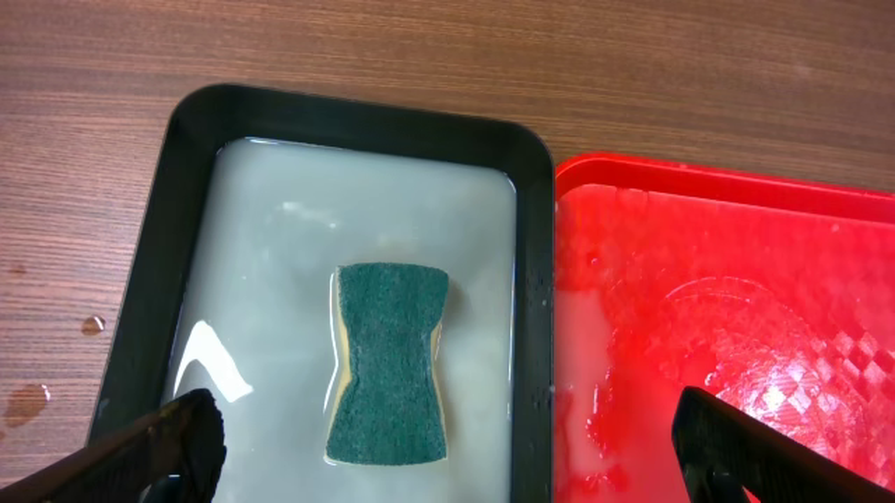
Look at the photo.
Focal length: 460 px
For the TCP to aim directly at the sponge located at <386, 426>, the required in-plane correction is 26 millimeters to the left and 82 millimeters down.
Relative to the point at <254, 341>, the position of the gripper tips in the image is lower.
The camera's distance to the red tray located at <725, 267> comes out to 276 millimeters.
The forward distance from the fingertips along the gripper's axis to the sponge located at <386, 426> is 73 millimeters.
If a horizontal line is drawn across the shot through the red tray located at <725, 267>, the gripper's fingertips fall below it.
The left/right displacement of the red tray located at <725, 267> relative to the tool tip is 170 millimeters to the right.
